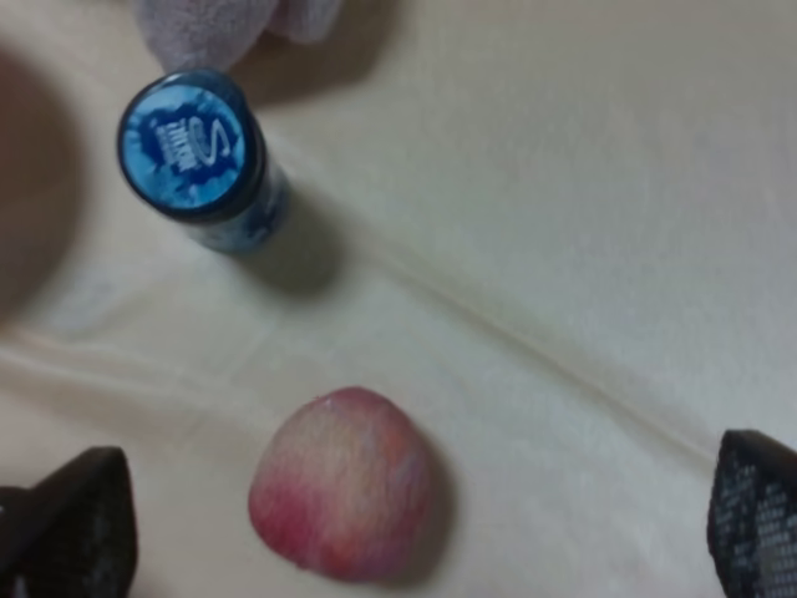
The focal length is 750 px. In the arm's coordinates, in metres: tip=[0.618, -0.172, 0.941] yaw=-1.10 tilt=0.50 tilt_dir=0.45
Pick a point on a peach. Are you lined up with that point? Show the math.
Peach: at (343, 484)
Spot straight below the gripper: (403, 431)
Error right in the image ≈ -0.022 m
Error up in the image ≈ -0.017 m
Image right, in the arm's axes = (cos(yaw), sin(yaw)) = (cos(-1.10), sin(-1.10)) = (0.454, -0.891)
Image up, in the arm's axes = (-sin(yaw), cos(yaw)) = (0.891, 0.454)
Move = error right × image right + error up × image up = -0.022 × (0.454, -0.891) + (-0.017) × (0.891, 0.454) = (-0.025, 0.012) m
Goal = tip + move = (0.618, -0.172) + (-0.025, 0.012) = (0.593, -0.160) m
Distance to move = √((-0.025)² + 0.012²) = 0.028 m
Lined up (within 0.02 m)? 0.028 ≥ 0.02, so no
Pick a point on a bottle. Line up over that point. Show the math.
Bottle: at (194, 151)
Spot straight below the gripper: (403, 431)
Error right in the image ≈ -0.070 m
Error up in the image ≈ 0.096 m
Image right, in the arm's axes = (cos(yaw), sin(yaw)) = (cos(-1.10), sin(-1.10)) = (0.454, -0.891)
Image up, in the arm's axes = (-sin(yaw), cos(yaw)) = (0.891, 0.454)
Move = error right × image right + error up × image up = -0.070 × (0.454, -0.891) + 0.096 × (0.891, 0.454) = (0.054, 0.106) m
Goal = tip + move = (0.618, -0.172) + (0.054, 0.106) = (0.672, -0.066) m
Distance to move = √(0.054² + 0.106²) = 0.119 m
Lined up to begin with (within 0.02 m)? 0.119 ≥ 0.02, so no
